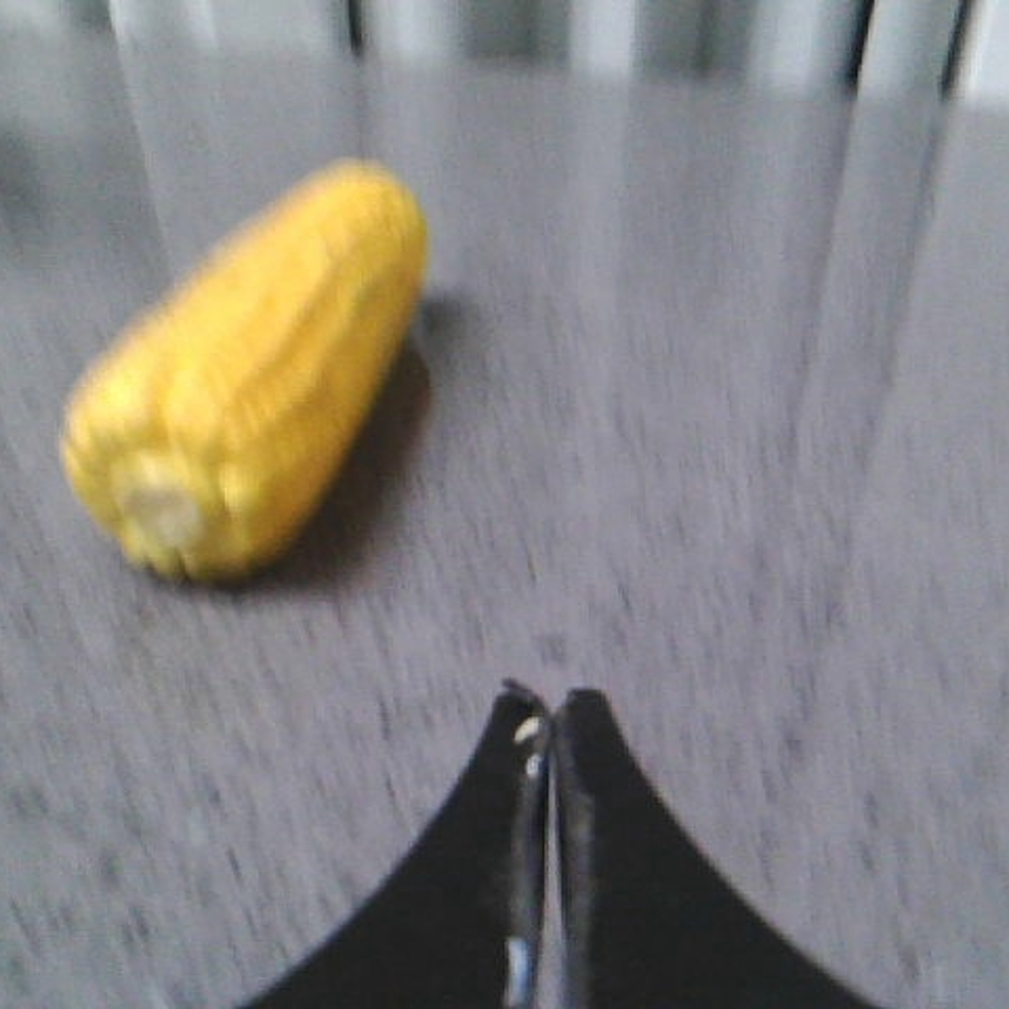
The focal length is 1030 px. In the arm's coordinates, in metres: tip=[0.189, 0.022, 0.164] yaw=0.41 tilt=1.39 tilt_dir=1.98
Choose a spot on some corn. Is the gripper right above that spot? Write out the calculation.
Corn: pixel (249, 368)
Where the gripper would land: below the image
Error right in the image ≈ -0.061 m
Error up in the image ≈ 0.109 m
Image right, in the arm's axes = (cos(yaw), sin(yaw)) = (cos(0.41), sin(0.41)) = (0.917, 0.399)
Image up, in the arm's axes = (-sin(yaw), cos(yaw)) = (-0.399, 0.917)
Move = error right * image right + error up * image up = -0.061 * (0.917, 0.399) + 0.109 * (-0.399, 0.917) = (-0.099, 0.076) m
Target = tip + move = (0.189, 0.022) + (-0.099, 0.076) = (0.090, 0.098) m
Length of the move = sqrt((-0.099)^2 + 0.076^2) = 0.125 m
Lined up (within 0.02 m)? 0.125 >= 0.02, so no
